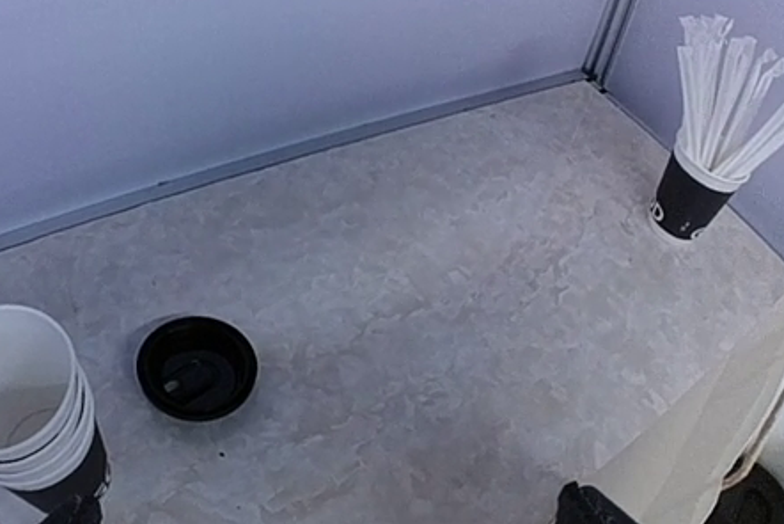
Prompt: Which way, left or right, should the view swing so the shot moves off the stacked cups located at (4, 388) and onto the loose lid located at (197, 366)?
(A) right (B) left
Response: (A) right

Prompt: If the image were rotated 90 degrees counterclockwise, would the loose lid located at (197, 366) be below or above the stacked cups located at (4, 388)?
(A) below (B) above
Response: (B) above

